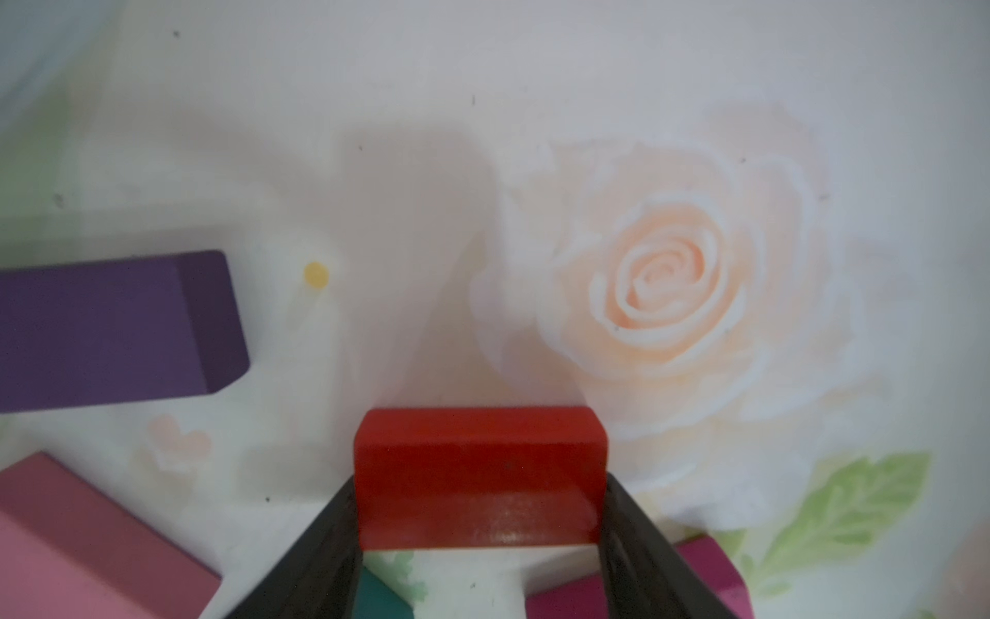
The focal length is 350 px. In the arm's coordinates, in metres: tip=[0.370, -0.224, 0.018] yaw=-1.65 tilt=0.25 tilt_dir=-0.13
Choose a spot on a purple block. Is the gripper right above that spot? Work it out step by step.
Purple block: at (112, 327)
Spot straight below the gripper: (484, 495)
Error right in the image: about -0.080 m
Error up in the image: about 0.049 m
Image right, in the arm's axes = (cos(yaw), sin(yaw)) = (cos(-1.65), sin(-1.65)) = (-0.079, -0.997)
Image up, in the arm's axes = (-sin(yaw), cos(yaw)) = (0.997, -0.079)
Move = error right * image right + error up * image up = -0.080 * (-0.079, -0.997) + 0.049 * (0.997, -0.079) = (0.055, 0.076) m
Target = tip + move = (0.370, -0.224) + (0.055, 0.076) = (0.425, -0.148) m
Length of the move = sqrt(0.055^2 + 0.076^2) = 0.094 m
Lined up (within 0.02 m)? 0.094 >= 0.02, so no
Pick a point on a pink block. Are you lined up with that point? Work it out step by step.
Pink block: at (79, 541)
Spot straight below the gripper: (484, 495)
Error right in the image: about -0.102 m
Error up in the image: about -0.004 m
Image right, in the arm's axes = (cos(yaw), sin(yaw)) = (cos(-1.65), sin(-1.65)) = (-0.079, -0.997)
Image up, in the arm's axes = (-sin(yaw), cos(yaw)) = (0.997, -0.079)
Move = error right * image right + error up * image up = -0.102 * (-0.079, -0.997) + (-0.004) * (0.997, -0.079) = (0.004, 0.102) m
Target = tip + move = (0.370, -0.224) + (0.004, 0.102) = (0.374, -0.122) m
Length of the move = sqrt(0.004^2 + 0.102^2) = 0.102 m
Lined up (within 0.02 m)? 0.102 >= 0.02, so no
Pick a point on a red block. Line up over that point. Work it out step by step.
Red block: at (479, 445)
Spot straight below the gripper: (484, 495)
Error right in the image: about -0.001 m
Error up in the image: about 0.021 m
Image right, in the arm's axes = (cos(yaw), sin(yaw)) = (cos(-1.65), sin(-1.65)) = (-0.079, -0.997)
Image up, in the arm's axes = (-sin(yaw), cos(yaw)) = (0.997, -0.079)
Move = error right * image right + error up * image up = -0.001 * (-0.079, -0.997) + 0.021 * (0.997, -0.079) = (0.021, -0.001) m
Target = tip + move = (0.370, -0.224) + (0.021, -0.001) = (0.391, -0.225) m
Length of the move = sqrt(0.021^2 + (-0.001)^2) = 0.021 m
Lined up to begin with (within 0.02 m)? 0.021 >= 0.02, so no
